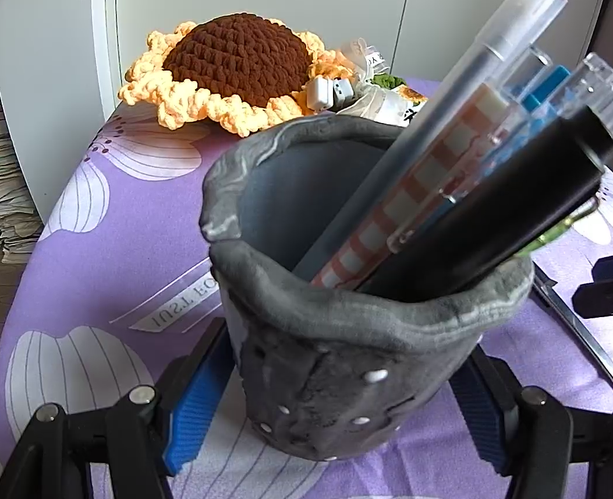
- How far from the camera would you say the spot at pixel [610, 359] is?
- 14.7cm
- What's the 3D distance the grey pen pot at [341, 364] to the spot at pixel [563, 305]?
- 18.5cm
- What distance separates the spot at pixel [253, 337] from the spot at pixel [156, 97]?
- 22.5cm
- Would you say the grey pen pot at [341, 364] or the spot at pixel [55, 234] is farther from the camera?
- the spot at pixel [55, 234]
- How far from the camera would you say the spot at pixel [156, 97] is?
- 22.4cm
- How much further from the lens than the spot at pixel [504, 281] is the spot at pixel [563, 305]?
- 11.5cm
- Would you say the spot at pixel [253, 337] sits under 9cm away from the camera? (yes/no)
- yes
